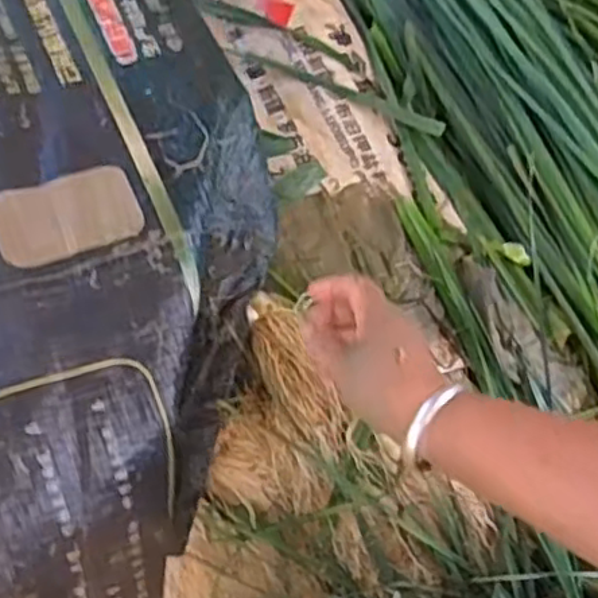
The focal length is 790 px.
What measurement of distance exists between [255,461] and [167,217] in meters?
0.188

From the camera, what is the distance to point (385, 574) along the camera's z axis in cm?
62.7

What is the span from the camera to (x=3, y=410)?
488mm

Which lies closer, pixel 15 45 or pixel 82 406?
pixel 82 406

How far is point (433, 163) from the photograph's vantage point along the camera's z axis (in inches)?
28.37

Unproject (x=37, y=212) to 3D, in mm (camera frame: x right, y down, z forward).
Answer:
(-172, -55, 555)

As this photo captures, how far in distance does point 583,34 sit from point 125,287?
1.769ft

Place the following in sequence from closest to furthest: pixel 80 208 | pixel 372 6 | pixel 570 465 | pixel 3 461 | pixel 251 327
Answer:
pixel 570 465
pixel 3 461
pixel 80 208
pixel 251 327
pixel 372 6

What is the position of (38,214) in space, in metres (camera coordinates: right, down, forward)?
(-0.171, -0.053, 0.554)

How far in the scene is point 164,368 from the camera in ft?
1.737

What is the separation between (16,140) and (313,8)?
340mm

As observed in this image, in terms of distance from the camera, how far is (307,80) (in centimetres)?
75.0

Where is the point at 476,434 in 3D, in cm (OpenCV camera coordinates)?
(9.8, 7.5, 42.3)

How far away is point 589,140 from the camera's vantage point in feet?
2.239

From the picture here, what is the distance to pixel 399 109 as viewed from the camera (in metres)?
0.744

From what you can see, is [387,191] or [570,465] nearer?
[570,465]

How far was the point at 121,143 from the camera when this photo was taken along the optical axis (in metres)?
0.588

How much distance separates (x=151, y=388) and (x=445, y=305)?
0.250 metres

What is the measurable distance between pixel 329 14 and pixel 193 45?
203 millimetres

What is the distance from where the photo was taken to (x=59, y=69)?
616 mm

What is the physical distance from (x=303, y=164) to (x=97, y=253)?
22.7cm

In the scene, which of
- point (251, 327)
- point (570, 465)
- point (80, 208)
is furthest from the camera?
point (251, 327)

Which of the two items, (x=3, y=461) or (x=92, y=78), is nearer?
(x=3, y=461)
